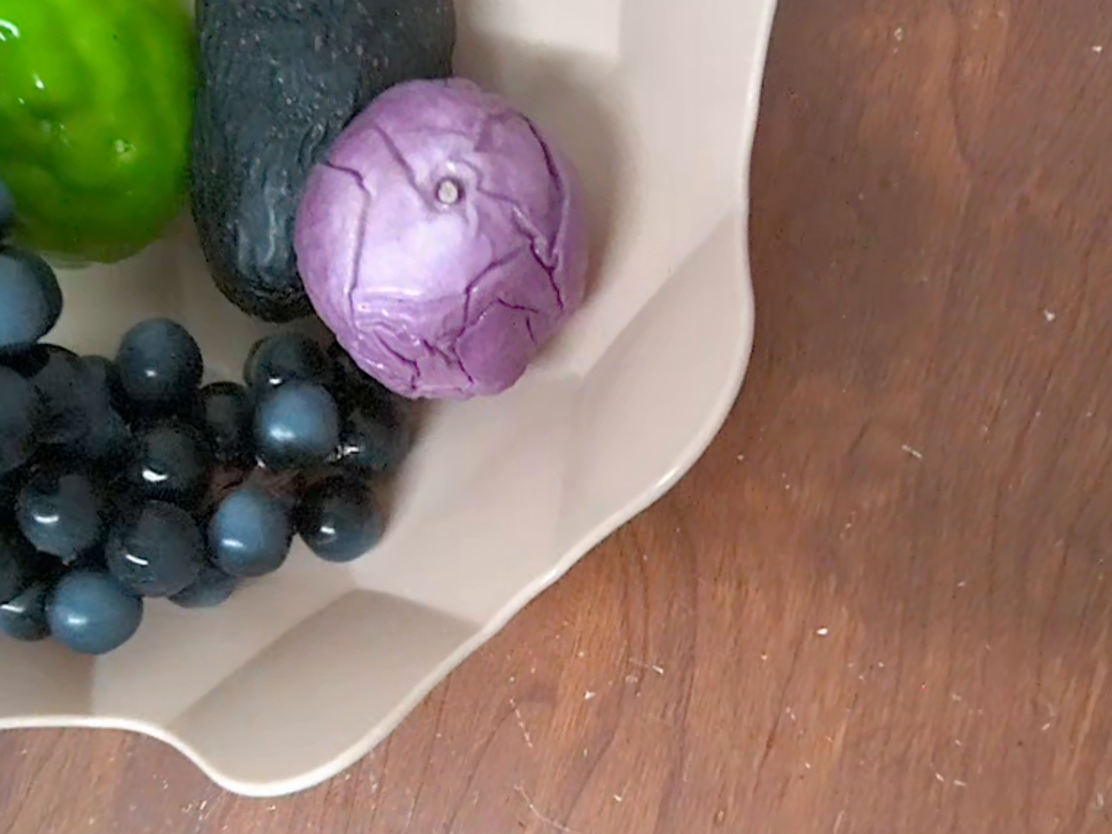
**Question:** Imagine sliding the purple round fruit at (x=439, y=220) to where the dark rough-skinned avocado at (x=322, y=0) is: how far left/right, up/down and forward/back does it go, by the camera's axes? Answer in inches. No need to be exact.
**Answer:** Left 1 in / up 2 in / forward 1 in.

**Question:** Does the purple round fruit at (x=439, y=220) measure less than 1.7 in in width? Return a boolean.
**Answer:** False

